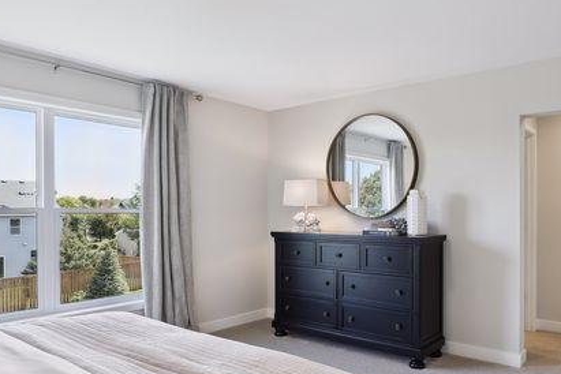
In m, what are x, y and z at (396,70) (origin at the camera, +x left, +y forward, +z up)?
(-0.98, 3.68, 0.97)

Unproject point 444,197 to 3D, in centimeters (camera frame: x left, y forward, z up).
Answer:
(-144, 373, -9)

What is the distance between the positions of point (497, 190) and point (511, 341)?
1.22 meters

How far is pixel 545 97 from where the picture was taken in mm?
3223

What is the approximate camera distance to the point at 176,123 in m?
4.36

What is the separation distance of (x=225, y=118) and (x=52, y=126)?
166cm

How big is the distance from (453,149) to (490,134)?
33cm

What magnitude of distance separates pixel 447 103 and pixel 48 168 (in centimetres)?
333

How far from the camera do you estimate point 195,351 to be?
1665mm

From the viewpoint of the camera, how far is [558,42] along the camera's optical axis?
9.60 ft

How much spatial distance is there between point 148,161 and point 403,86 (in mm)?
2414

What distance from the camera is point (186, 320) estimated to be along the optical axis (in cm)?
418

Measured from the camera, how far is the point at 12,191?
3.58 meters

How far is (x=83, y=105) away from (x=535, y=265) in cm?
453

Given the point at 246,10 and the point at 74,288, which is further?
the point at 74,288

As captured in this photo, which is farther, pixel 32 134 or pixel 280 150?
pixel 280 150

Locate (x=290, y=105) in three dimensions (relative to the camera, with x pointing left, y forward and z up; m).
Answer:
(-0.13, 4.98, 0.89)

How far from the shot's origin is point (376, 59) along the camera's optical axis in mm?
3446

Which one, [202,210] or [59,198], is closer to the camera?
[59,198]

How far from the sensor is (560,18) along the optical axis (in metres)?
2.57

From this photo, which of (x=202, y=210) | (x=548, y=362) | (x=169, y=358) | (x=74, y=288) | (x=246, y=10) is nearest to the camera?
(x=169, y=358)

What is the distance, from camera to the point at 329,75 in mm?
3892

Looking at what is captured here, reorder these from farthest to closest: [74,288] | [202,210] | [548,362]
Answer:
[202,210] > [74,288] > [548,362]
